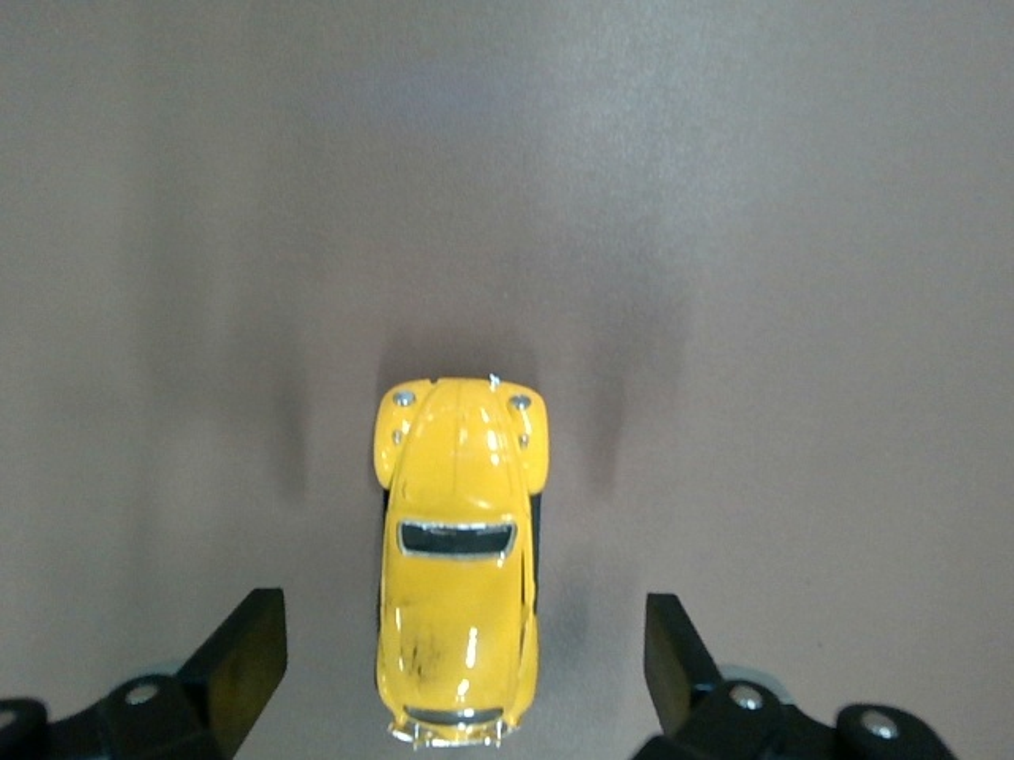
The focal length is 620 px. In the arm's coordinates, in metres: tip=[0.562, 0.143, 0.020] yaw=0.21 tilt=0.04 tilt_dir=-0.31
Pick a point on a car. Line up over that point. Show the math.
Car: at (458, 554)
Going straight down, the gripper lands at: (470, 605)
Gap right in the picture ~ -0.002 m
Gap up in the picture ~ 0.020 m
Picture right, in the arm's axes = (cos(yaw), sin(yaw)) = (cos(0.21), sin(0.21)) = (0.978, 0.208)
Picture up, in the arm's axes = (-sin(yaw), cos(yaw)) = (-0.208, 0.978)
Move = gap right * picture right + gap up * picture up = -0.002 * (0.978, 0.208) + 0.020 * (-0.208, 0.978) = (-0.006, 0.019) m
New position = tip + move = (0.562, 0.143) + (-0.006, 0.019) = (0.556, 0.162) m
Distance to move = sqrt((-0.006)**2 + 0.019**2) = 0.01992 m
Lined up already (within 0.02 m)? 0.01992 < 0.02, so yes
